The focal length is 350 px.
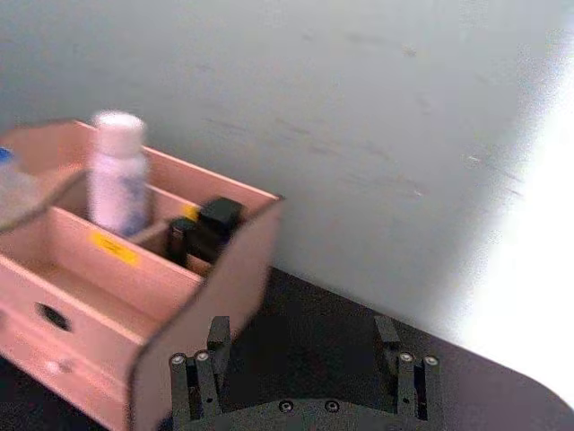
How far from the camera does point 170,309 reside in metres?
0.28

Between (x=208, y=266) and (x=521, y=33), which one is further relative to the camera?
(x=521, y=33)

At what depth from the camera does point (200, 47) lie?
1.401 feet

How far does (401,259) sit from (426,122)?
161 millimetres

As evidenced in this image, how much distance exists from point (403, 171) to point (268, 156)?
0.16m

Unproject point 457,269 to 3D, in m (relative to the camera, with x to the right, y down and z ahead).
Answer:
(0.198, 0.062, 0.400)

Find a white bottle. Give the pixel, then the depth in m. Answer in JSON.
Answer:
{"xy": [119, 176], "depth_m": 0.279}

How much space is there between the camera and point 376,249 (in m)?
0.43

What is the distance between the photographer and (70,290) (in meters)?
0.31

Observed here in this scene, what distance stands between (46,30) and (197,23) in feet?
0.87

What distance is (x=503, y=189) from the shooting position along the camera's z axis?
353 millimetres

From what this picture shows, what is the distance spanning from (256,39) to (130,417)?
0.38 metres

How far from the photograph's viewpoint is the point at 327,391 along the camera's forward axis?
31.9 cm

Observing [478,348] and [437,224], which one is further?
[478,348]

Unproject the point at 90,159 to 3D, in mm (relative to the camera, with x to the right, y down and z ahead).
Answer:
(-239, -69, 432)

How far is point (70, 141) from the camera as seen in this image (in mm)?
420

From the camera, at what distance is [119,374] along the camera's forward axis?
0.24 metres

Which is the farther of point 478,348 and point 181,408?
point 478,348
